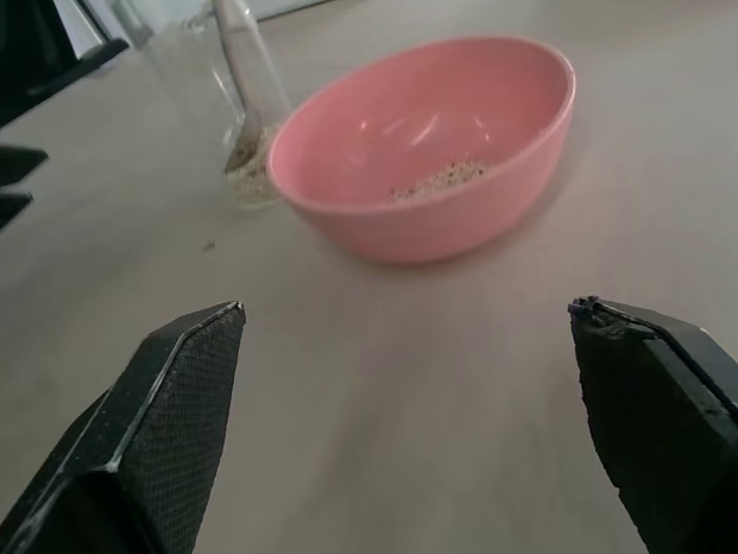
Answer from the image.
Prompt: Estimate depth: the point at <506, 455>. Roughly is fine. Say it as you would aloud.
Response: Thirteen centimetres.

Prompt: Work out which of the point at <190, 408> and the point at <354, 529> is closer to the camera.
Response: The point at <190, 408>.

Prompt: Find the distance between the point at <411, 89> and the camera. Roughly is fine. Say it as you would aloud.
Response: Twenty-three centimetres.

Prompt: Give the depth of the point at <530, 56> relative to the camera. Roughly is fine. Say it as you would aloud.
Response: Twenty centimetres.

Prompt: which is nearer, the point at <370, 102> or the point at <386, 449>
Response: The point at <386, 449>.

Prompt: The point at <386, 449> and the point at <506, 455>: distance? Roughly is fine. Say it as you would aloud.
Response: Four centimetres.

